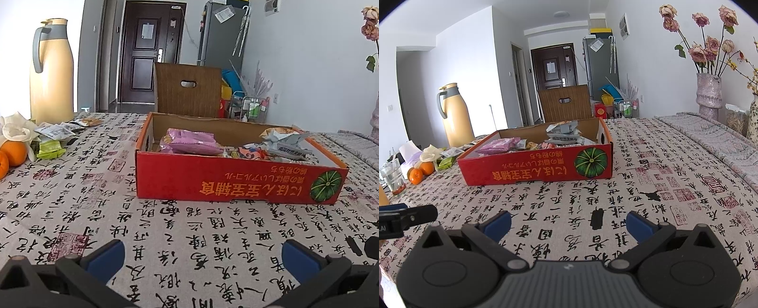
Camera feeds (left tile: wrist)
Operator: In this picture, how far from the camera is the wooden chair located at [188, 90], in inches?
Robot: roughly 52.4 inches
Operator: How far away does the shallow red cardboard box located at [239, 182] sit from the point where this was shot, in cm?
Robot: roughly 33.2 centimetres
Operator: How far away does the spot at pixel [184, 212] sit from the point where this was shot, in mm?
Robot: roughly 316 millimetres
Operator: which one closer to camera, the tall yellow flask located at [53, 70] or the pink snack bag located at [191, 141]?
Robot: the pink snack bag
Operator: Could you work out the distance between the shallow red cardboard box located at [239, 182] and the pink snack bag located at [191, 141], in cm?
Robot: roughly 9.1 centimetres
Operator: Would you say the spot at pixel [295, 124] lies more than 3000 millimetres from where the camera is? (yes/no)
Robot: no
